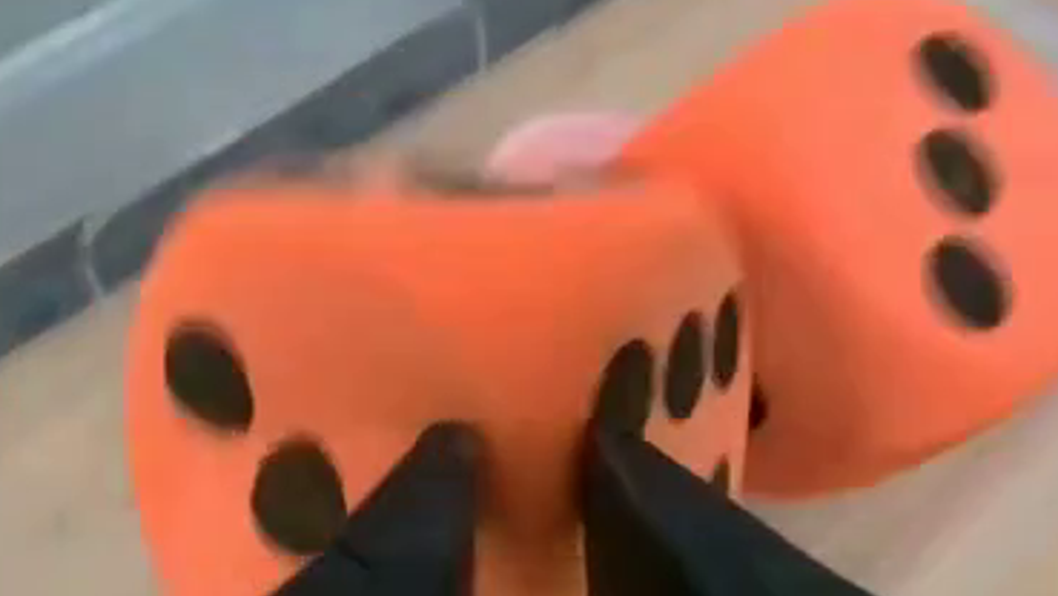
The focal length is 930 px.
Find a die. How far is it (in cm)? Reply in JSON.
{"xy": [884, 144], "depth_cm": 15.9}
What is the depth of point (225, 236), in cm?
11.4
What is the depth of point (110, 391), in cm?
30.9
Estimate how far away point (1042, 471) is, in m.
0.298
